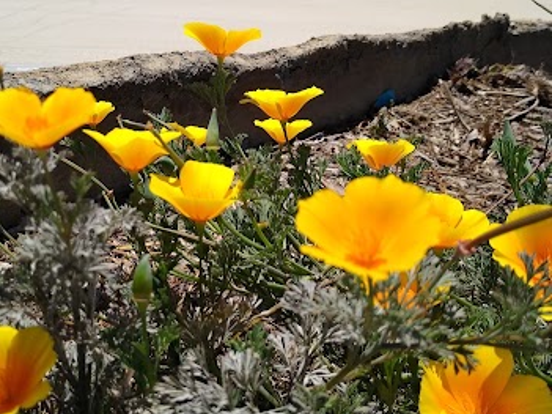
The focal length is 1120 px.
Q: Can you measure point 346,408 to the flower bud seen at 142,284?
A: about 0.12 meters
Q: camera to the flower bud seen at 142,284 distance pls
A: about 0.55 meters
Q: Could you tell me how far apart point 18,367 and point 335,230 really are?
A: about 0.17 meters
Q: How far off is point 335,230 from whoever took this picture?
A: about 0.49 meters
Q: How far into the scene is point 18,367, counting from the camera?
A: about 0.54 meters
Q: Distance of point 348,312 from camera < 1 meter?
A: yep
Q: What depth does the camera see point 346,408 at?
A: about 0.57 meters
